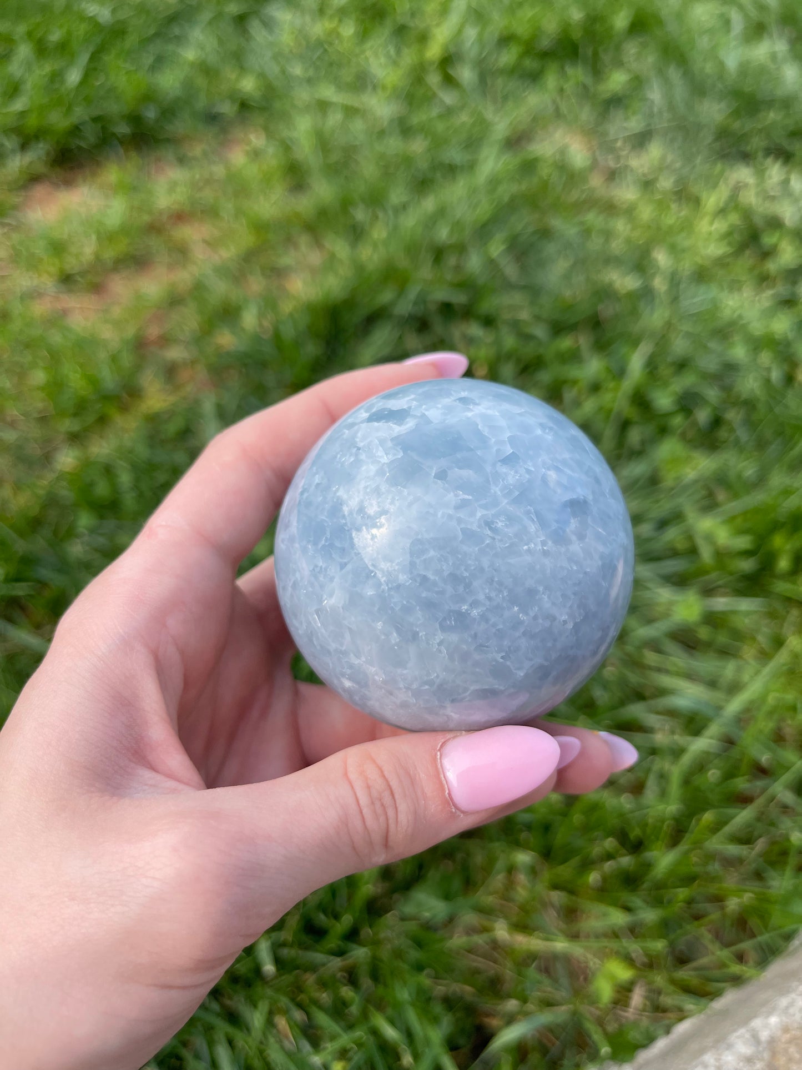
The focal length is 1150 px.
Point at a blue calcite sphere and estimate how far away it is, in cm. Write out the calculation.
Location: (455, 556)
Endpoints: (276, 556), (632, 558)
Size in the image = √((632 - 276)² + (558 - 556)²) = 356 px
True size ≈ 6.5 cm
Depth = focal length × true size / size in the image = 1150 × 6.5 / 356 = 21.0 cm
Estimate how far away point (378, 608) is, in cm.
20.5
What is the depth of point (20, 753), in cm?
20.8
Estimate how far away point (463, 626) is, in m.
0.20
